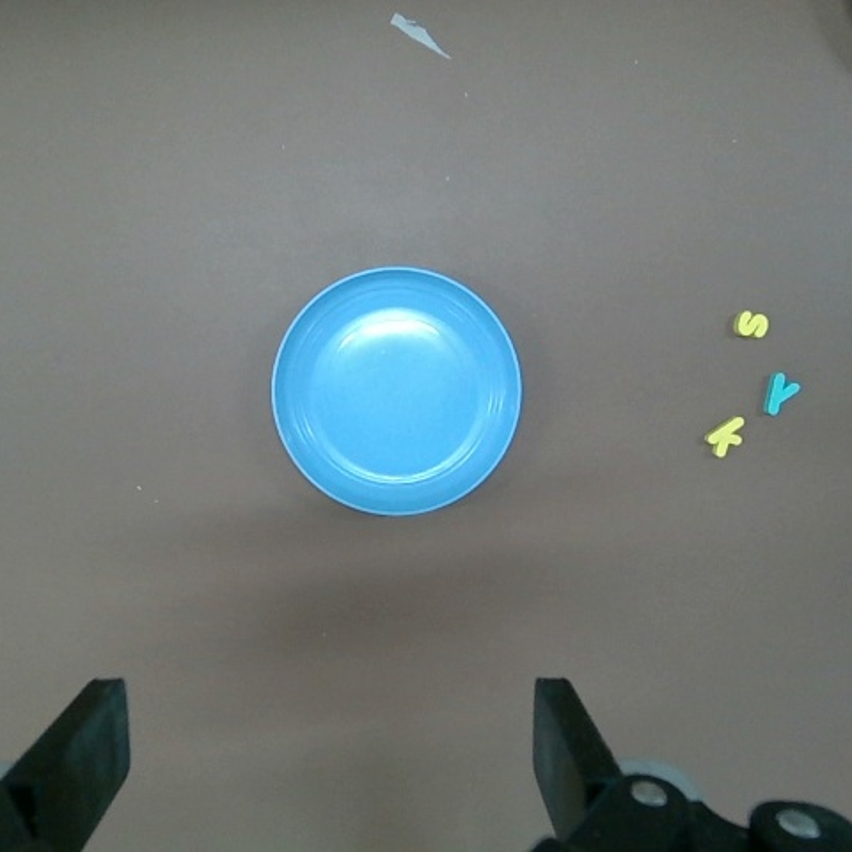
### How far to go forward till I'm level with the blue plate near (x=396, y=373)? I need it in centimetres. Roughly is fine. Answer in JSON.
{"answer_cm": 41}

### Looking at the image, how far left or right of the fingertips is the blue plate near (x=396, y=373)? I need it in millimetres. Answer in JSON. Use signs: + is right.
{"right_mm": 26}

